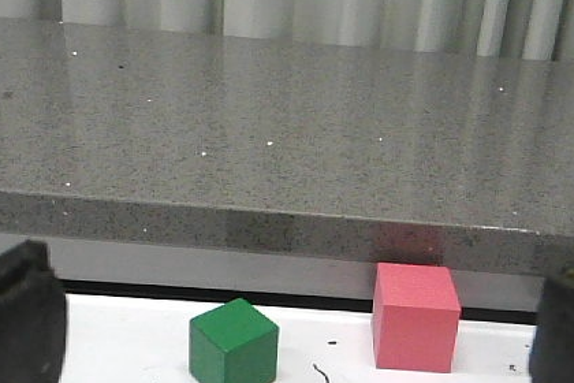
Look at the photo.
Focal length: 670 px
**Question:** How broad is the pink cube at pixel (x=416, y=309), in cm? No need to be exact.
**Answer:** Around 6 cm across.

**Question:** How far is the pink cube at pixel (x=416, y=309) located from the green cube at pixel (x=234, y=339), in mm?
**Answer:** ~138 mm

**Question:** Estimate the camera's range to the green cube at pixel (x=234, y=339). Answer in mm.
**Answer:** 475 mm, roughly.

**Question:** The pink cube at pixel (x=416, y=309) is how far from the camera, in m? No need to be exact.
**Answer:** Estimated at 0.51 m.

